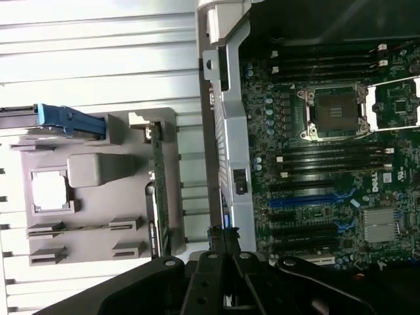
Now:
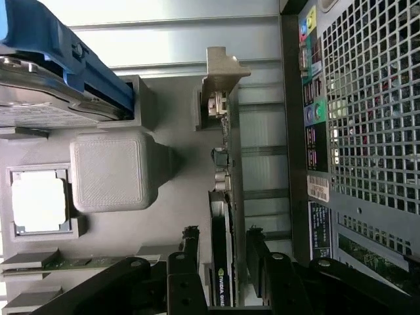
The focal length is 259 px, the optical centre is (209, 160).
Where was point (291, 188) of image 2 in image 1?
[207, 180]
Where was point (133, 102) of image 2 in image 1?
[105, 129]
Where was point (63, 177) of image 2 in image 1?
[64, 175]
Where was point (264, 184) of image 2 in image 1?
[194, 177]
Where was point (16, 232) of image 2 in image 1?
[35, 210]
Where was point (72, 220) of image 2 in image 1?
[70, 202]
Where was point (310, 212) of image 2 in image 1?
[220, 195]
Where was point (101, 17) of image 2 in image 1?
[87, 71]
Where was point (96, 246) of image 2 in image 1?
[85, 219]
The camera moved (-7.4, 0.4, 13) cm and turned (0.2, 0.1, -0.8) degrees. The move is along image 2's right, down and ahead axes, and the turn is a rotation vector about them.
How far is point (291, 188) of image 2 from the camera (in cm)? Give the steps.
In image 1: (207, 180)
Lens distortion: small
Corrected for the turn = (207, 180) rotated by (-0.2, -0.1, 0.8) degrees = (206, 181)
Shift in x = 206 − 291 = -85 px
Pixels from centre = 206 − 209 = -3 px
Depth = (focal length × move right − pixels from centre × move ahead) ÷ shift = (259 × (-7.4) − (-3) × 13) ÷ (-85) = (-1916.6 − (-39)) ÷ (-85) = -1877.6 ÷ (-85) = 22.1 cm
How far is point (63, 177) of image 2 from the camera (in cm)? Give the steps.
In image 1: (64, 175)
Lens distortion: small
Corrected for the turn = (64, 175) rotated by (-0.2, -0.1, 0.8) degrees = (63, 174)
Shift in y = 174 − 177 = -3 px, too small to triangulate
Estimated depth ≈ 21.8 cm
